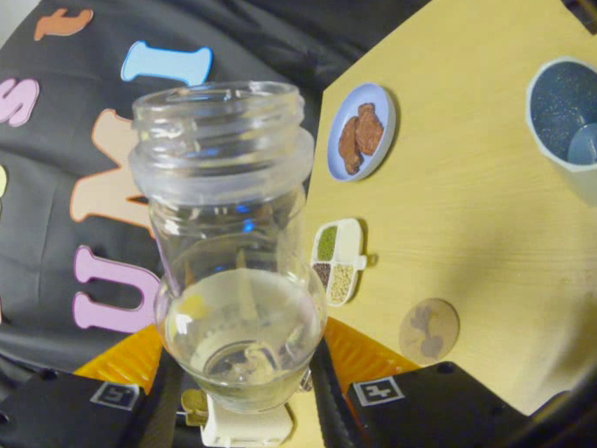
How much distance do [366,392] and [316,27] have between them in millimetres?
1137

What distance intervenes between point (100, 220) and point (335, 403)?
0.773 metres

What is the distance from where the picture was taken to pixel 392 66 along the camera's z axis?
457 mm

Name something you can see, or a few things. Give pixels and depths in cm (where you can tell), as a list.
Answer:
- wooden tabletop [470,210]: 27.1 cm
- clear bottle [234,245]
- little pale juice [243,315]: 8.8 cm

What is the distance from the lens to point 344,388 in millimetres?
84

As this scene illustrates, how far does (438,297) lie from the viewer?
0.908ft

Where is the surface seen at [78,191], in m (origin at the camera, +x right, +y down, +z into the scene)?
(-0.589, -0.092, 0.603)

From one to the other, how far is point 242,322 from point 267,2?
3.653ft

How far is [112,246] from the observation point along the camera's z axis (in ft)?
2.106

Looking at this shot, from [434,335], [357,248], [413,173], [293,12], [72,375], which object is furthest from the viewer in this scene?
[293,12]

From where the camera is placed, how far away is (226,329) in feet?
0.287

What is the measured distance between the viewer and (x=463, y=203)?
28.3cm

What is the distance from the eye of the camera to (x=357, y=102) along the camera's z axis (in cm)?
51.5

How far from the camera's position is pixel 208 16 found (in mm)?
697

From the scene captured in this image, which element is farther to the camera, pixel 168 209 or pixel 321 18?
pixel 321 18

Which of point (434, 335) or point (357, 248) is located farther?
point (357, 248)

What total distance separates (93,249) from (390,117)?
2.542 feet

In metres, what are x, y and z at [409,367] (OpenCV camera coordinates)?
(0.046, 0.064, 0.093)
